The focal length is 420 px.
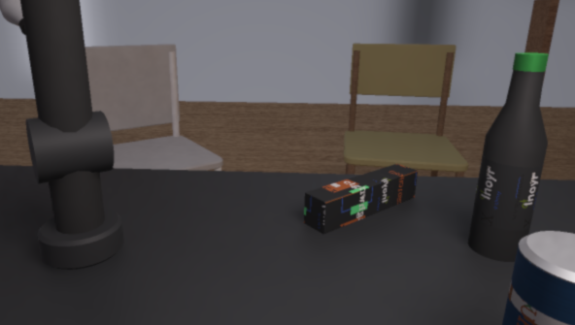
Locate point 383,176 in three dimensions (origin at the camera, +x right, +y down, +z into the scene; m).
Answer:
(0.138, 0.020, 0.619)

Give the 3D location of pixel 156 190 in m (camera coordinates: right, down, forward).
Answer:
(-0.211, 0.046, 0.660)

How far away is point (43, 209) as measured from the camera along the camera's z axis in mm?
584

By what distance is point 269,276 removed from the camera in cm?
45.3

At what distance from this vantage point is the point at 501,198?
1.569ft

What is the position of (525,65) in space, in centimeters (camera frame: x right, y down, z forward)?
(24.5, -10.1, 44.4)

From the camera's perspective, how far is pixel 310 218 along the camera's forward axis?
1.827 feet

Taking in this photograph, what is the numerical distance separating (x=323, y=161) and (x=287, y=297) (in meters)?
2.52

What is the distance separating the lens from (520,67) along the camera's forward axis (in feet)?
1.47

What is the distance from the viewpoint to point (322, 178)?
729 mm

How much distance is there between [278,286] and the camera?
43.6 cm

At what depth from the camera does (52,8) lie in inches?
14.84

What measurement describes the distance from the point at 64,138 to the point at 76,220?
0.10 meters

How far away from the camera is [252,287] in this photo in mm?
433

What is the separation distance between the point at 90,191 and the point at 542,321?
0.42 m
